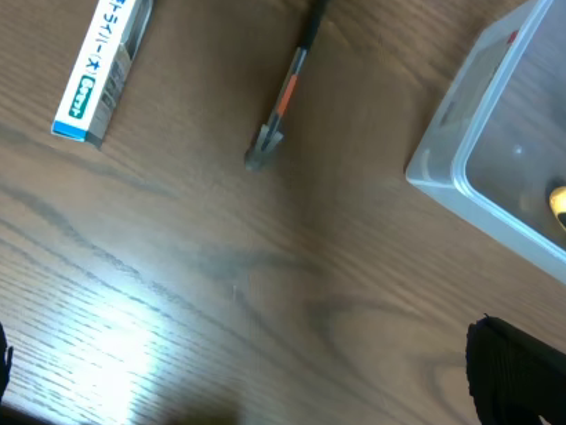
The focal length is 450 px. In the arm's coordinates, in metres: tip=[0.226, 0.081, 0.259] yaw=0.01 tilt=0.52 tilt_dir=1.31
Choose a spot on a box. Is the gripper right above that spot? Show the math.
Box: at (94, 90)
Spot straight below the gripper: (196, 237)
Offset right in the image ≈ -0.068 m
Offset up in the image ≈ 0.098 m
Image right, in the arm's axes = (cos(yaw), sin(yaw)) = (cos(0.01), sin(0.01)) = (1.000, 0.010)
Image up, in the arm's axes = (-sin(yaw), cos(yaw)) = (-0.010, 1.000)
Move = offset right × image right + offset up × image up = -0.068 × (1.000, 0.010) + 0.098 × (-0.010, 1.000) = (-0.069, 0.097) m
Target = tip + move = (0.226, 0.081) + (-0.069, 0.097) = (0.157, 0.178) m
Distance to move = √((-0.069)² + 0.097²) = 0.119 m
Lined up (within 0.02 m)? 0.119 ≥ 0.02, so no
